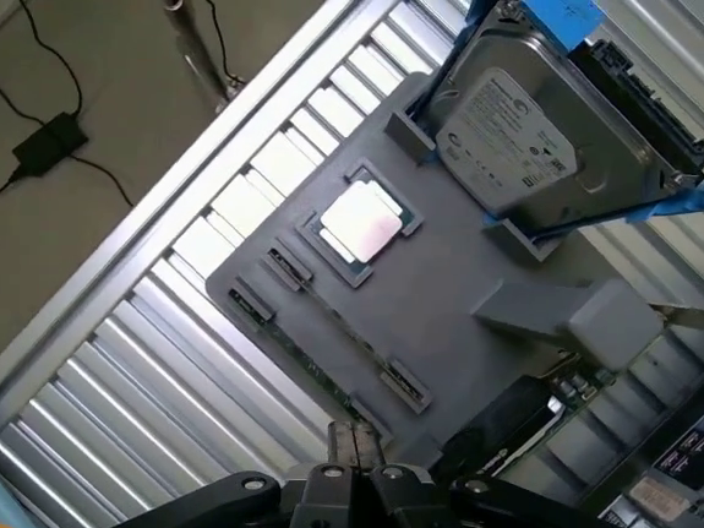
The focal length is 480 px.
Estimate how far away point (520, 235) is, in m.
0.285
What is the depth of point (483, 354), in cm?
32.6
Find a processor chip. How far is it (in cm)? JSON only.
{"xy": [364, 221], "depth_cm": 31.0}
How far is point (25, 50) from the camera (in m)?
1.199
